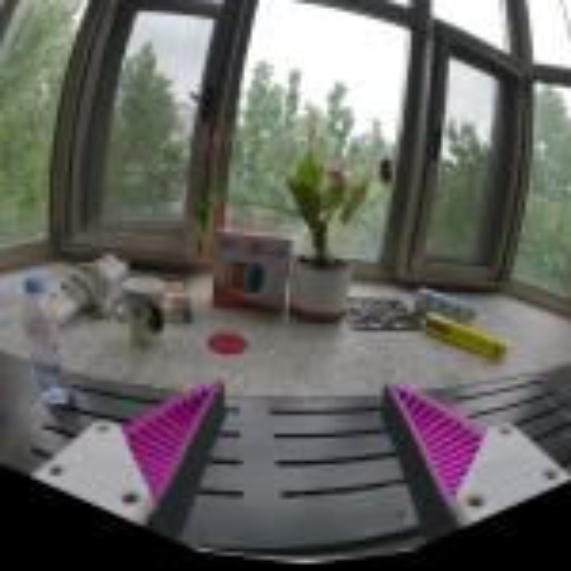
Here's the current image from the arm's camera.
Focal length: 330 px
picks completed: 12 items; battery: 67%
**Judging from the image, how far is the potted plant at <321, 291> from the spot at <451, 382>? [mm] Return JSON.**
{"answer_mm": 400}

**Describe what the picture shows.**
A gripper with two magenta-lined fingers faces a speckled windowsill holding a potted plant, a box, a mug, a bottle and other small items, with trees outside the windows.

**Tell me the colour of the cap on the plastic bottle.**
Blue

**What's the distance from my viewpoint to the spot at <451, 382>? [mm] Return JSON.**
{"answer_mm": 645}

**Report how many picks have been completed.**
12 items have been picked.

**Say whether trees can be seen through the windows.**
Yes, they can.

**Nearer to camera: the potted plant at <321, 291>, or the spot at pixel <142, 104>? Return JSON.**
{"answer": "potted plant at <321, 291>"}

